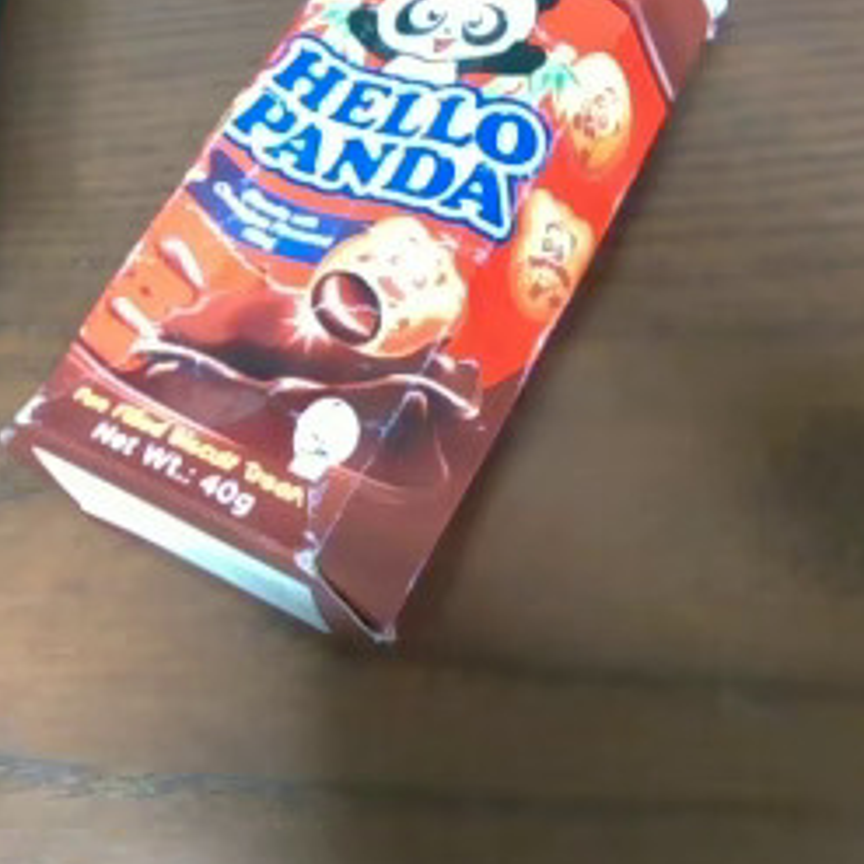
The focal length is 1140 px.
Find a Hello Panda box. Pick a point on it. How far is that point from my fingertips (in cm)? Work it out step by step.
Where the fingertips would meet: pixel (337, 863), depth ≈ 9.5 cm
Hello Panda box: pixel (267, 411), depth ≈ 17.8 cm
Forward = object depth - fingertip depth = 17.8 - 9.5 = 8.3 cm
Right of the fingertips ≈ -1.1 cm
Down from the fingertips ≈ -4.0 cm
Total distance = √(forward² + right² + down²) = √(8.3² + (-1.1)² + (-4.0)²) = 9.3 cm
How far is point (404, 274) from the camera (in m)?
0.18
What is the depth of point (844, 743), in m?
0.19
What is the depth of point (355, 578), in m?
0.17
